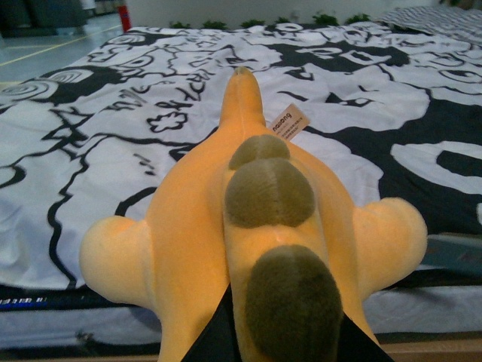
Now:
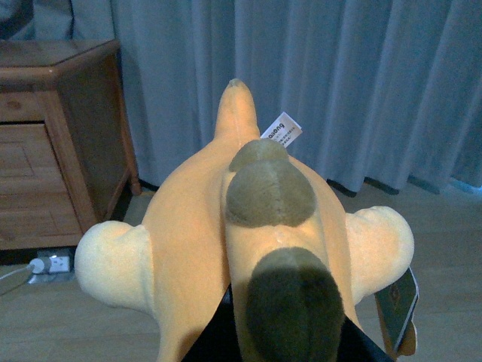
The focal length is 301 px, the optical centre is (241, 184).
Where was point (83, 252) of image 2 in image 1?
moved
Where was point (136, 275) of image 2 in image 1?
moved
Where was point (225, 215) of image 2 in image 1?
moved
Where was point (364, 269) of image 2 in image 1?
moved
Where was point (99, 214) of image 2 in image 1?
hidden
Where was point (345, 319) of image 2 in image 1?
on the gripper
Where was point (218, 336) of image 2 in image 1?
on the gripper
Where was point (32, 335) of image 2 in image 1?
out of view
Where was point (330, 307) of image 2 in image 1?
on the gripper
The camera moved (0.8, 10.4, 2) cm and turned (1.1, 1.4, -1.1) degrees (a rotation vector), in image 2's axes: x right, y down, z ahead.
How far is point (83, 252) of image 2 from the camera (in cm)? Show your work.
In image 1: it moved, so can't triangulate
Depth by eye ≈ 14.2 cm
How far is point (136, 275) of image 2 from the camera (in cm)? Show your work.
In image 1: it moved, so can't triangulate
Depth by eye ≈ 13.2 cm
